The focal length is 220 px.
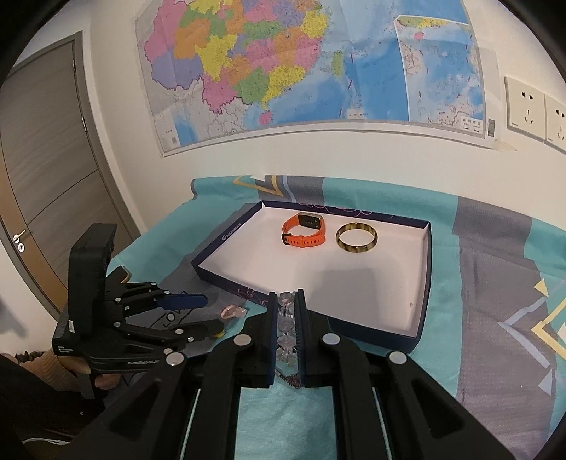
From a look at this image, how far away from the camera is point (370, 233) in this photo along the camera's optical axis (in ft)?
1.010

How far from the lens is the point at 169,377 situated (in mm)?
54

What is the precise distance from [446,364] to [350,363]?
6.47 inches

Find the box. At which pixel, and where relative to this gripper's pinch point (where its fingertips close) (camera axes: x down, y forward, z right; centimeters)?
(426,283), offset (0.4, 6.2, 14.9)

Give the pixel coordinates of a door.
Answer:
(45,170)

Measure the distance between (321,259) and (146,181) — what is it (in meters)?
0.992

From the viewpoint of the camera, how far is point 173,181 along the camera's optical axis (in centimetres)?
73.5

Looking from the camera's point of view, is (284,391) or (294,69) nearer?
(284,391)

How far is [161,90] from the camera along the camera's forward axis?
472 mm

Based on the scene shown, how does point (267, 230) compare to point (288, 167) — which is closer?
point (267, 230)

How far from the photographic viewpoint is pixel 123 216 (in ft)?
3.798

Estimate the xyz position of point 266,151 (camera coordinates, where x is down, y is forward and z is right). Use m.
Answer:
(-0.203, 0.444, -0.038)

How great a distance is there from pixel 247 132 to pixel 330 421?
1.685 ft

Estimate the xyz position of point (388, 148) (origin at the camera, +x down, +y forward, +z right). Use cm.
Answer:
(-16.0, 30.5, 17.4)

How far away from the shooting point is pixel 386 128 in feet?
0.938

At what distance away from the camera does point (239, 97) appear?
38.2 centimetres

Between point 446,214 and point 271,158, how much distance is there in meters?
0.366

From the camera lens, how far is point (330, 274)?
263 mm

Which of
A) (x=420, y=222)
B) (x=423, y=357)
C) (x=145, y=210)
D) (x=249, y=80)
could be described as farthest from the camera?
(x=145, y=210)

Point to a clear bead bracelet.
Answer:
(287, 341)
